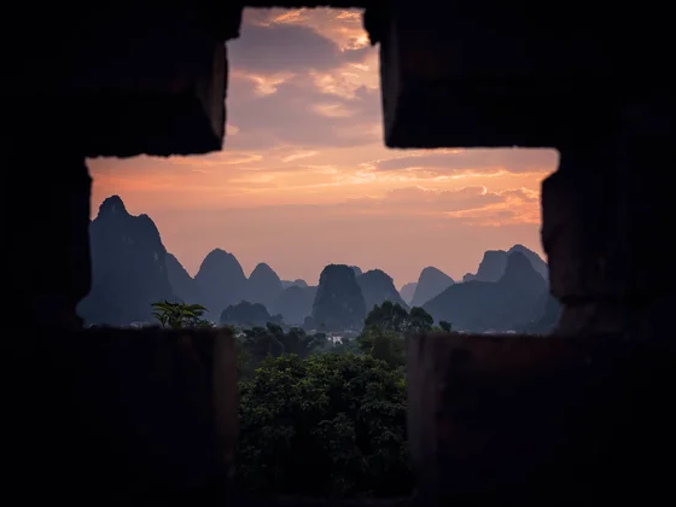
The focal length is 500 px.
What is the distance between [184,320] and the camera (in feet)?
49.1

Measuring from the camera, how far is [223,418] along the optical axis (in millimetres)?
1669

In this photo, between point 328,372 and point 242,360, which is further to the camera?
point 242,360

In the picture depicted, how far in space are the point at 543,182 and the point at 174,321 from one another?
38.9ft

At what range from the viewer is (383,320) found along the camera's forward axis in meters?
44.0

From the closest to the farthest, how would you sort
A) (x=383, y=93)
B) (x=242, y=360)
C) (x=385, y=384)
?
(x=383, y=93), (x=385, y=384), (x=242, y=360)

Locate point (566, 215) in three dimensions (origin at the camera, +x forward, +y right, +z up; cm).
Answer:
(186, 84, 14)

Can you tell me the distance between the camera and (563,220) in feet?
6.18

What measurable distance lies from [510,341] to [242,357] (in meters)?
34.3

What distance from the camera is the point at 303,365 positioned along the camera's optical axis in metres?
18.4

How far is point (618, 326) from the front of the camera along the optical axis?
5.49 feet

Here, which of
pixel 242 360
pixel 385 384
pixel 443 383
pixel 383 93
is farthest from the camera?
pixel 242 360

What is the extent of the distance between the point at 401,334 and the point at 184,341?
37234 millimetres

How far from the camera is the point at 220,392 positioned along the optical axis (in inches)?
64.6

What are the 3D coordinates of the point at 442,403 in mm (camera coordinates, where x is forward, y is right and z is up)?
(1547, 320, -460)

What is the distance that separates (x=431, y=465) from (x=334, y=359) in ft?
60.7

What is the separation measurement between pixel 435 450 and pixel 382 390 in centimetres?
1533

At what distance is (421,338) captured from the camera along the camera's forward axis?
1.73 meters

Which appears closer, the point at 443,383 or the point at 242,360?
the point at 443,383

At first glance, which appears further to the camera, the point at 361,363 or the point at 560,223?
the point at 361,363

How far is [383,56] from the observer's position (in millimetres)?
1859

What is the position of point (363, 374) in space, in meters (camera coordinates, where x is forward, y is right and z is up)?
(16.88, 0.87, -4.06)

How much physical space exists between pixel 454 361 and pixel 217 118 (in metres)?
1.19
